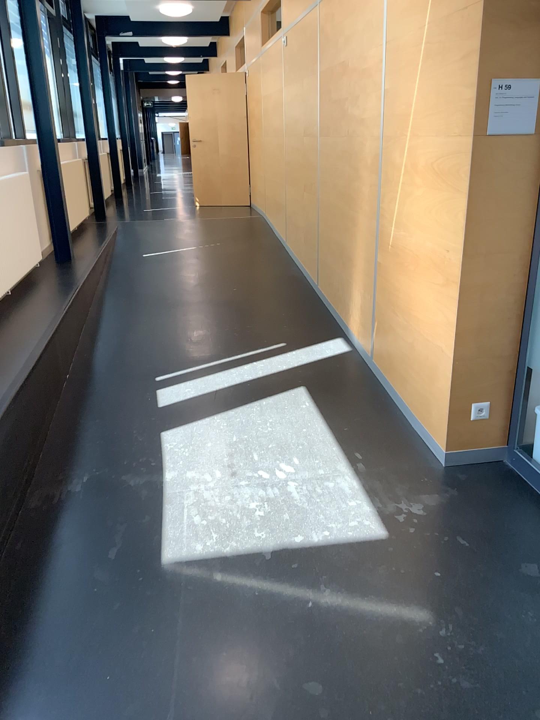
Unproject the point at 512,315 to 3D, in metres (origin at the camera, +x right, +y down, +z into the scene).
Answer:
(1.12, -0.17, 2.76)

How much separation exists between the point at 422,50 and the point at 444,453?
1.94m

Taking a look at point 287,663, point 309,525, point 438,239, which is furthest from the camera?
point 438,239

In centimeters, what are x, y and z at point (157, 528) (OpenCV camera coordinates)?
(-48, 76, 258)

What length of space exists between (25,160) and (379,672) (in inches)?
173

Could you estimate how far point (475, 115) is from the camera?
2467 millimetres

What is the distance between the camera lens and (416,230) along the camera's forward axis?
10.3 feet

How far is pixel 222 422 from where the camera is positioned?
11.4 feet

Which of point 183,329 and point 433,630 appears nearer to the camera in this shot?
point 433,630

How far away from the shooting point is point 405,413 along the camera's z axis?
3.48m

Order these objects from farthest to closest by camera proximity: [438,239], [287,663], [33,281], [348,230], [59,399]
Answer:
[33,281], [348,230], [59,399], [438,239], [287,663]

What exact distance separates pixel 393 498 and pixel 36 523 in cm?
160

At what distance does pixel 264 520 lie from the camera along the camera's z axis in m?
2.62

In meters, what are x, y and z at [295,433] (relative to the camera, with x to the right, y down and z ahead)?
(0.15, 0.45, 3.34)

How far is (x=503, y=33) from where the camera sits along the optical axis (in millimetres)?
2381

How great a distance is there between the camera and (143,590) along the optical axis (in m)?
2.22

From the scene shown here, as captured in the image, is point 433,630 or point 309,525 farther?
point 309,525

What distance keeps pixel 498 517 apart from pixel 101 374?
262 cm

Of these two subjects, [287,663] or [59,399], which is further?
[59,399]

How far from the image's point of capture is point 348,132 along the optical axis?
165 inches

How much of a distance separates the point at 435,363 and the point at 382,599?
1211mm

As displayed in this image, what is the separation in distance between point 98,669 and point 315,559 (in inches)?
34.5

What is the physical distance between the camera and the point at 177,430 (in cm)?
338
